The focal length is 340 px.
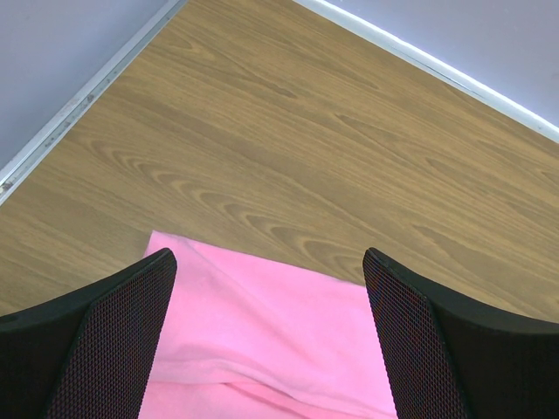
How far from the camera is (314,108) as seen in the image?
406 mm

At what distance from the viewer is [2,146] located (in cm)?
32.3

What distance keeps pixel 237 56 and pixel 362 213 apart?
239 millimetres

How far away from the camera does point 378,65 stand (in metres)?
0.46

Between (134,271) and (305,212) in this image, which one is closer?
(134,271)

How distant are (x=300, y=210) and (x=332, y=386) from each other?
16.5 cm

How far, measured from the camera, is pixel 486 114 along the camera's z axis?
18.50 inches

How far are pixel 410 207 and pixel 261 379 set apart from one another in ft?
0.79

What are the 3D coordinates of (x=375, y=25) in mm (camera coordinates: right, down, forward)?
(135, -271, 489)

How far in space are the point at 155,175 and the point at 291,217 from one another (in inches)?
5.51

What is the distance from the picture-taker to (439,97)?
0.46 meters

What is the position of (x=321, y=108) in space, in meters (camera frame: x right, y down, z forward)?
(0.048, -0.126, 0.408)

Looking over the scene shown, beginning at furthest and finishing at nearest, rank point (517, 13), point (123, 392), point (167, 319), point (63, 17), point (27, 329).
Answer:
point (517, 13), point (63, 17), point (167, 319), point (123, 392), point (27, 329)

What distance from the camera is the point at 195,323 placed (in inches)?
11.40

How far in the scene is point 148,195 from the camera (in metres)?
0.32

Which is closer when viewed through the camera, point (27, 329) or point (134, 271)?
point (27, 329)

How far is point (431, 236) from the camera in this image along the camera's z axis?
1.237 ft

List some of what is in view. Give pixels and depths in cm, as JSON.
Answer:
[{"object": "pink t-shirt", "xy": [279, 332], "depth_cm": 30.2}]
